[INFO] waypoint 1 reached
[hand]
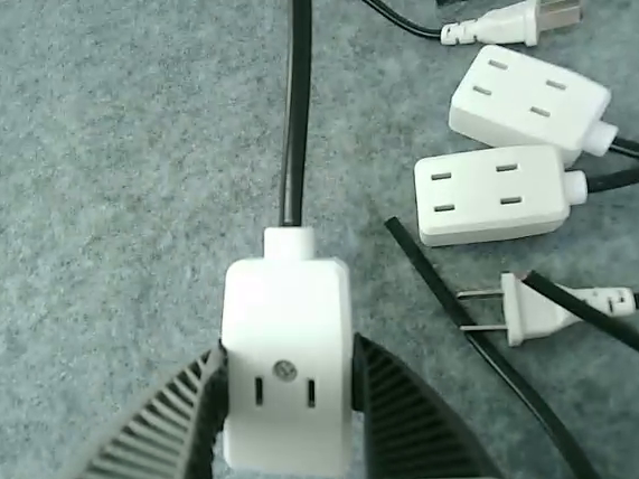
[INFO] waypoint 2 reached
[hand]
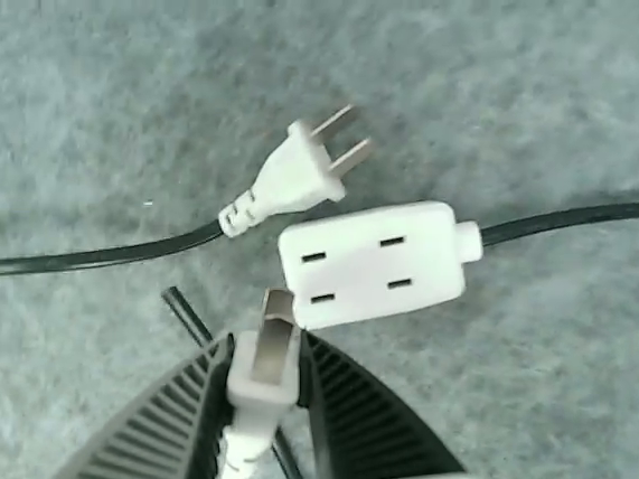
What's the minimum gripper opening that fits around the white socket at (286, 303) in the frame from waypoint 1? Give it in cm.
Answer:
3.0
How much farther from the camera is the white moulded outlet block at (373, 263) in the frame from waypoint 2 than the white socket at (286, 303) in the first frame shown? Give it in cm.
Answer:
2.3
